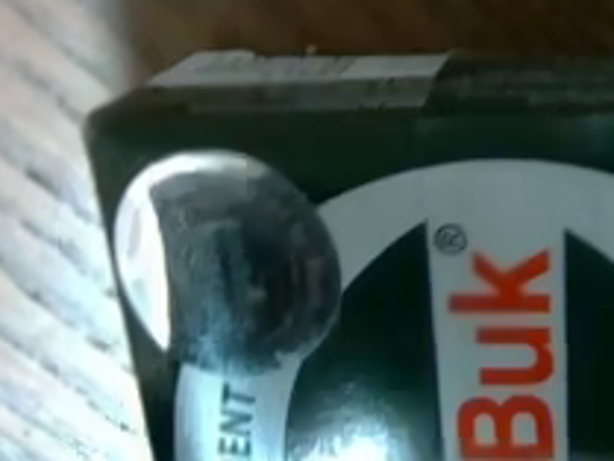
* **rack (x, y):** not found
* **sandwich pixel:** not in the image
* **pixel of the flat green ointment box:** (530, 274)
